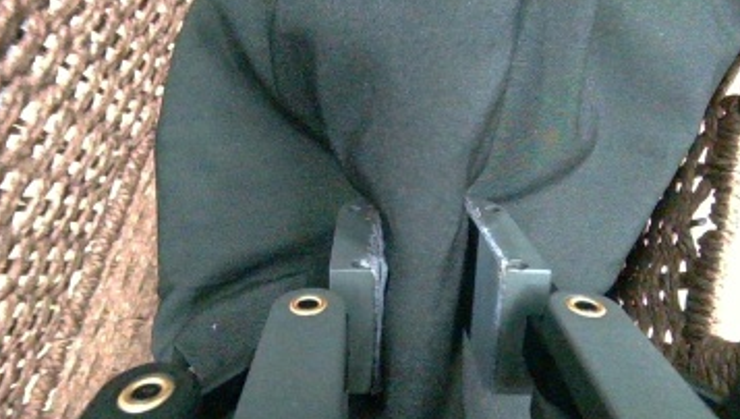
What's the z-distance of the black cloth at (407, 88) from the camera?
[A] 31.3 centimeters
[B] 15.9 centimeters
[C] 4.1 centimeters
[D] 8.1 centimeters
D
i need the depth for the basket wall at (34, 162)
[A] 4.3 centimeters
[B] 2.1 centimeters
[C] 8.8 centimeters
[D] 17.8 centimeters
D
depth of pixel (508, 133)
[A] 16.5 centimeters
[B] 28.5 centimeters
[C] 9.5 centimeters
C
does pixel (610, 44) sit closer to the lens than pixel (484, 328) does
[A] Yes
[B] No
B
Measure how far the basket wall at (34, 162) and pixel (484, 328) are from each other.
[A] 18.5 centimeters
[B] 40.2 centimeters
[C] 8.5 centimeters
[D] 3.9 centimeters
A
How far back from the lens is pixel (206, 23)?
[A] 3.6 centimeters
[B] 18.7 centimeters
[C] 6.2 centimeters
[D] 10.8 centimeters
D
dist the black cloth at (407, 88) to pixel (332, 160)?
[A] 4.4 centimeters
[B] 2.6 centimeters
[C] 1.5 centimeters
B
